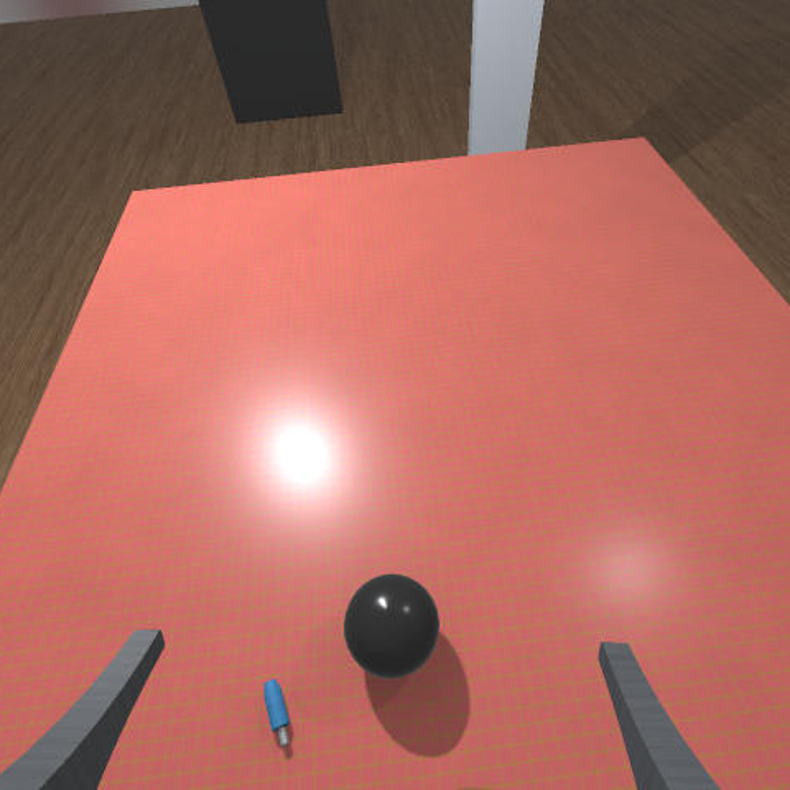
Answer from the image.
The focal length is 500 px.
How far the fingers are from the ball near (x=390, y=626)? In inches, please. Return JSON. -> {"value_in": 9.0}
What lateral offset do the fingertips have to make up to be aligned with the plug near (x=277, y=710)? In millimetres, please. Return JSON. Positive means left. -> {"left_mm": 89}
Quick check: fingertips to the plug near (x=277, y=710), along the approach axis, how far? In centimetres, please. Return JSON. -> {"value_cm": 14.3}
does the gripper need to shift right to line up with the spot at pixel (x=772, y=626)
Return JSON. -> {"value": true}
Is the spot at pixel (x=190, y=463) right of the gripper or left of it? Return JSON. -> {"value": "left"}
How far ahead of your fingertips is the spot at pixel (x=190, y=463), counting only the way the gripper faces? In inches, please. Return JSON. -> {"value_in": 12.9}
